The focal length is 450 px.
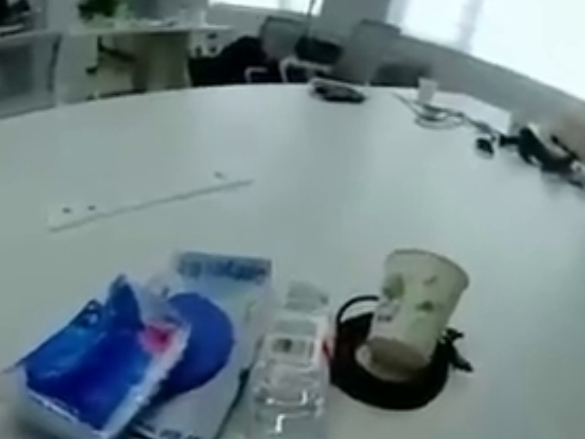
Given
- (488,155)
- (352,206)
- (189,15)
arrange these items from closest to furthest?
(352,206) < (488,155) < (189,15)

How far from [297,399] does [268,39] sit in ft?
10.037

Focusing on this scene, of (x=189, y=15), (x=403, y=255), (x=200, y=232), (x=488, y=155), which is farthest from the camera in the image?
(x=189, y=15)

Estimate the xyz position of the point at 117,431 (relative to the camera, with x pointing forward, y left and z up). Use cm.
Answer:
(22.3, 10.4, -11.6)

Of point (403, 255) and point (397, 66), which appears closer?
point (403, 255)

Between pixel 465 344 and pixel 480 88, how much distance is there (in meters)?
2.371

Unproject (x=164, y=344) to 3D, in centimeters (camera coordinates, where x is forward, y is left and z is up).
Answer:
(31.0, 9.5, -8.8)

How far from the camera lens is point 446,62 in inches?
99.17

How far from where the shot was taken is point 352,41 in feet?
7.662

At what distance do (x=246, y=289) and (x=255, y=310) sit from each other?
2.6cm

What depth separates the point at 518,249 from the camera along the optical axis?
1.945 ft

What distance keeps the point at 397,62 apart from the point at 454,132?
173.0 cm

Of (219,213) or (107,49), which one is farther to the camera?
(107,49)

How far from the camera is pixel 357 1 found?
290.1 cm

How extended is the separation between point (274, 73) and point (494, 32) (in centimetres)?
132.2

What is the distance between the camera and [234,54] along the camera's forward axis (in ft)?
8.682

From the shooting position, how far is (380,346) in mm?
331

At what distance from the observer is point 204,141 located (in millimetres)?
791

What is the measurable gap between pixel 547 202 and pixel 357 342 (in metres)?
0.665

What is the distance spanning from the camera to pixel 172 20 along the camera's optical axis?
339.0cm

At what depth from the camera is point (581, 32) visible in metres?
1.862

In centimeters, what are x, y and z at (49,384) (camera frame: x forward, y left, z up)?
(21.9, 14.3, -8.8)

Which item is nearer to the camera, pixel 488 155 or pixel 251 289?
pixel 251 289
